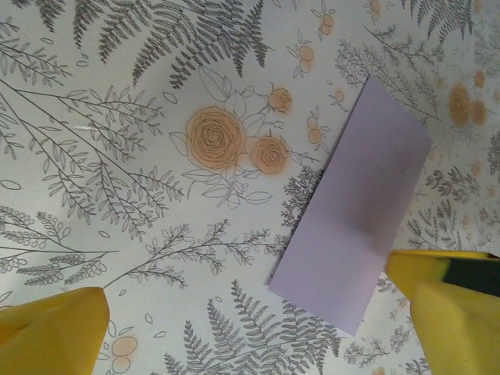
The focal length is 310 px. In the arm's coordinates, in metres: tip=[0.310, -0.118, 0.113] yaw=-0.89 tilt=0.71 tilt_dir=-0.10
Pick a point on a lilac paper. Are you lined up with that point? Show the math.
Lilac paper: pixel (330, 267)
Going straight down, the gripper lands at: (171, 251)
Gap right in the picture ~ 0.123 m
Gap up in the picture ~ -0.025 m
Picture right, in the arm's axes = (cos(yaw), sin(yaw)) = (cos(-0.89), sin(-0.89)) = (0.629, -0.777)
Picture up, in the arm's axes = (-sin(yaw), cos(yaw)) = (0.777, 0.629)
Move = gap right * picture right + gap up * picture up = 0.123 * (0.629, -0.777) + (-0.025) * (0.777, 0.629) = (0.058, -0.111) m
Target = tip + move = (0.310, -0.118) + (0.058, -0.111) = (0.368, -0.229) m
Distance to move = sqrt(0.058**2 + (-0.111)**2) = 0.125 m
Lined up (within 0.02 m)? 0.125 >= 0.02, so no
